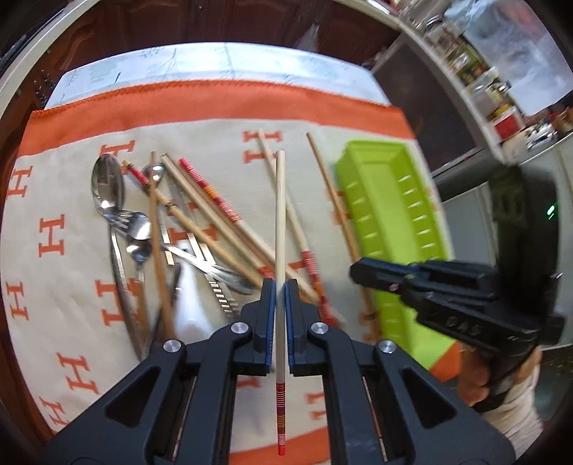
I'd like the distance from the camera to the point at (424, 94). Answer in centimetres.
Answer: approximately 57.8 centimetres
whats closer to the camera the point at (437, 237) or the point at (193, 234)
Answer: the point at (193, 234)
Depth to the point at (215, 124), please. Answer in centimetres.
Answer: approximately 23.5 centimetres
